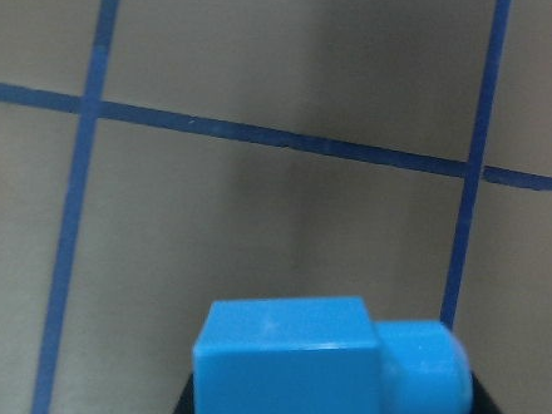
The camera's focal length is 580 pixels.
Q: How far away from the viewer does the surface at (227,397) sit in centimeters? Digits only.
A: 11.8
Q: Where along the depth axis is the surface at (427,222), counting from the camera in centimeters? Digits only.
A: 37.3
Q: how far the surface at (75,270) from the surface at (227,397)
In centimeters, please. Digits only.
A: 25.3
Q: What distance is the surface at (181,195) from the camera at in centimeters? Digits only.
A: 35.1
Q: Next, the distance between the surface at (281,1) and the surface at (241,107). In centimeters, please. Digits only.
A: 6.8
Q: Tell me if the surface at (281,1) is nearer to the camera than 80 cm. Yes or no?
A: yes
